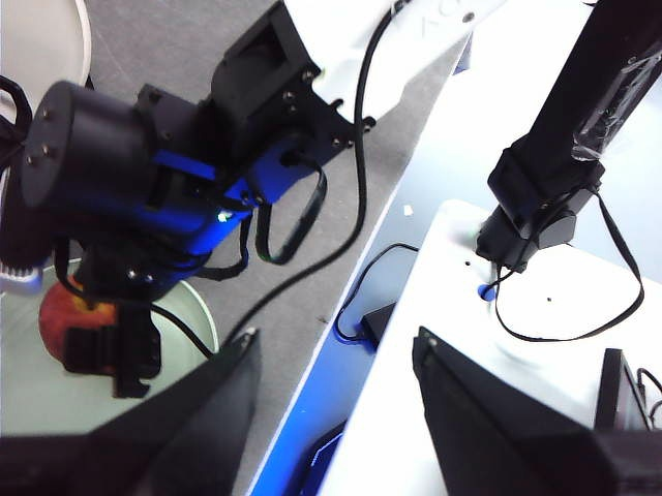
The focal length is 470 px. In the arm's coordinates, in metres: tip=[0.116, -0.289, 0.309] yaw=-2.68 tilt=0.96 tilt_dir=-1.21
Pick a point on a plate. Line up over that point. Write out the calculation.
Plate: pixel (198, 321)
Going straight down, the gripper lands: below the picture
Error right in the picture ~ -0.092 m
Error up in the picture ~ 0.144 m
Picture right, in the arm's axes = (cos(yaw), sin(yaw)) = (cos(-2.68), sin(-2.68)) = (-0.895, -0.445)
Picture up, in the arm's axes = (-sin(yaw), cos(yaw)) = (0.445, -0.895)
Move = error right * picture right + error up * picture up = -0.092 * (-0.895, -0.445) + 0.144 * (0.445, -0.895) = (0.146, -0.088) m
Target = tip + move = (0.116, -0.289) + (0.146, -0.088) = (0.262, -0.377) m
Distance to move = sqrt(0.146**2 + (-0.088)**2) = 0.170 m
Already lined up (within 0.02 m)? 0.170 >= 0.02, so no
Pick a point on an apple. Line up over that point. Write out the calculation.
Apple: pixel (65, 315)
Going straight down, the gripper lands: below the picture
Error right in the picture ~ -0.163 m
Error up in the picture ~ 0.100 m
Picture right, in the arm's axes = (cos(yaw), sin(yaw)) = (cos(-2.68), sin(-2.68)) = (-0.895, -0.445)
Picture up, in the arm's axes = (-sin(yaw), cos(yaw)) = (0.445, -0.895)
Move = error right * picture right + error up * picture up = -0.163 * (-0.895, -0.445) + 0.100 * (0.445, -0.895) = (0.190, -0.017) m
Target = tip + move = (0.116, -0.289) + (0.190, -0.017) = (0.306, -0.306) m
Distance to move = sqrt(0.190**2 + (-0.017)**2) = 0.191 m
Already lined up (within 0.02 m)? 0.191 >= 0.02, so no
